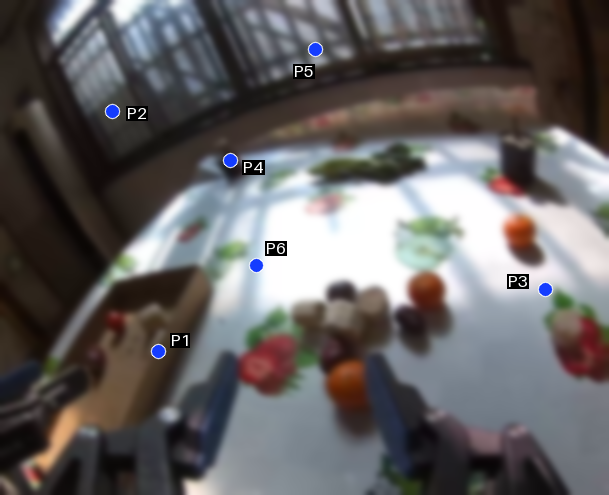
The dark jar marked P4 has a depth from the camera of seventy centimetres.
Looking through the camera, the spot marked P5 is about one hundred eighteen centimetres away.
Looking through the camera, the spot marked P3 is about nineteen centimetres away.
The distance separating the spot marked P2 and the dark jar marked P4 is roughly one hundred sixty-two centimetres.
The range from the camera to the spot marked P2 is one hundred fifty-six centimetres.
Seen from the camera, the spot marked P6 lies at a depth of thirty-six centimetres.
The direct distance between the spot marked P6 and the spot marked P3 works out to thirty-two centimetres.
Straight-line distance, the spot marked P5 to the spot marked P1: one hundred forty-four centimetres.
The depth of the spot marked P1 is twenty-four centimetres.
